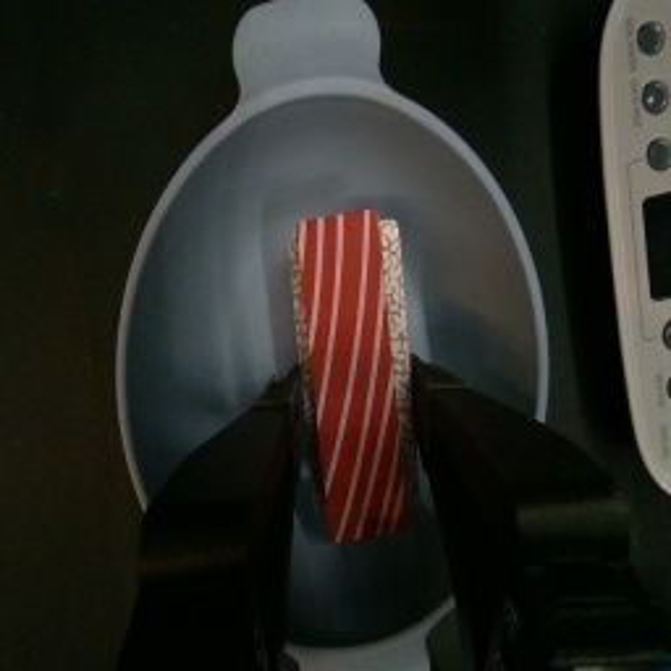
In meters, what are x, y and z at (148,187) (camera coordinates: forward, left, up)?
(0.163, 0.075, 0.044)

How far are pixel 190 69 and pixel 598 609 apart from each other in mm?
180

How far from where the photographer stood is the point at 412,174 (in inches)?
5.15

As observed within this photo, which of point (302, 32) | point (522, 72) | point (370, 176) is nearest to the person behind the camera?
point (302, 32)

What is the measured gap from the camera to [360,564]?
0.142 metres

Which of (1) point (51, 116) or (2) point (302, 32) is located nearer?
(2) point (302, 32)

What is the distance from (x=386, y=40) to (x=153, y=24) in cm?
9.4

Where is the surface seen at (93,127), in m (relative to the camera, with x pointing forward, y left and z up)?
(0.161, 0.097, 0.061)

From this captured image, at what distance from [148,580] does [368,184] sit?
4.34 inches

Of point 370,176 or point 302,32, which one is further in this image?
point 370,176

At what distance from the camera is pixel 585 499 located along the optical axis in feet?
0.236

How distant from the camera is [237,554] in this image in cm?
7.0

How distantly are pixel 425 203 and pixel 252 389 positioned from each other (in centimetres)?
8.1

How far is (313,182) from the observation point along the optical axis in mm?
143

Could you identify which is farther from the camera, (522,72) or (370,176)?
(522,72)

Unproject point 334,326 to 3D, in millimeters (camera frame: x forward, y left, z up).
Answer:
(126, 1, 2)

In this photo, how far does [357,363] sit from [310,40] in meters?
0.070

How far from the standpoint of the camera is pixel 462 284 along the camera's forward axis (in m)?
0.141

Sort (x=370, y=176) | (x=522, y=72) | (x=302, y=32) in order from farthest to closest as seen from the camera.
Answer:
(x=522, y=72)
(x=370, y=176)
(x=302, y=32)

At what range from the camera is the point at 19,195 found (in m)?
0.159

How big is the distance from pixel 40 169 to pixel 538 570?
0.193 m

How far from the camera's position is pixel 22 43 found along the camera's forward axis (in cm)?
15.9

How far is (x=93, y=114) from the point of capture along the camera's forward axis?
0.528 ft
